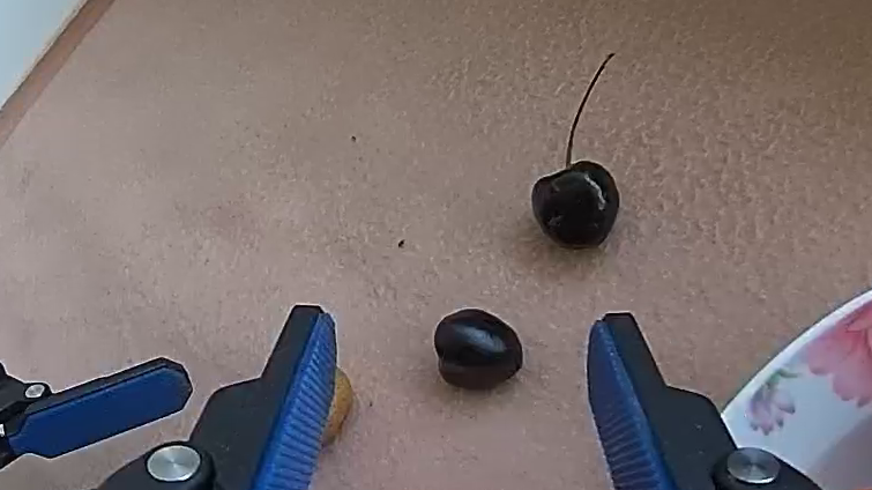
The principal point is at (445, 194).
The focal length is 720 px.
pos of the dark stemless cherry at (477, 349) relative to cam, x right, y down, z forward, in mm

(6, 52, 183)

